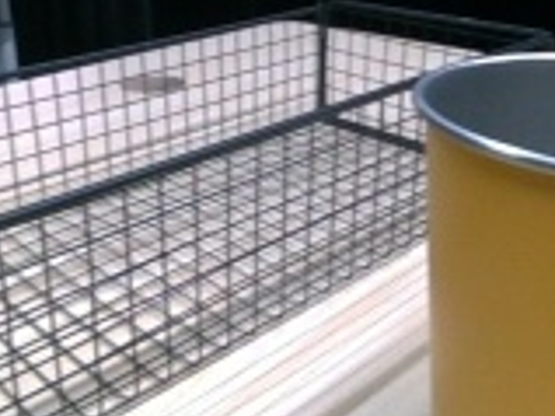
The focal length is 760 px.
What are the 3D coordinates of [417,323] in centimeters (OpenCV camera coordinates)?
(5.1, 4.2, 29.3)

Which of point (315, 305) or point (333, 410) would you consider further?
point (315, 305)

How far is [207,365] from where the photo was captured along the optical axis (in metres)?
0.267

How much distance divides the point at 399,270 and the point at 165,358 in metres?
0.110

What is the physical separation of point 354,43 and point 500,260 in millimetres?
553

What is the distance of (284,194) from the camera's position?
0.389m

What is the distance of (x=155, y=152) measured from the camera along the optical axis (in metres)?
0.452

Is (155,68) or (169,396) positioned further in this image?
(155,68)

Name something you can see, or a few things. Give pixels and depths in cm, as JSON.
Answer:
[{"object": "cup", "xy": [553, 291], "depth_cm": 14.6}]

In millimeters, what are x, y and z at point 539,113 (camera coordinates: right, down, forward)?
(67, -25, 199)

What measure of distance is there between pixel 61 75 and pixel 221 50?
0.470ft

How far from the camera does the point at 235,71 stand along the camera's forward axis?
0.607m

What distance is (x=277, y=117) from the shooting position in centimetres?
50.4

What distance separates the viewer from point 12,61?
2.091 metres

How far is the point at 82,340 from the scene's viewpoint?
272 mm

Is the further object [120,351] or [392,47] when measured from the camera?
[392,47]

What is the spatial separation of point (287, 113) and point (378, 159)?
96 millimetres

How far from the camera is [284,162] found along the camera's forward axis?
430 mm
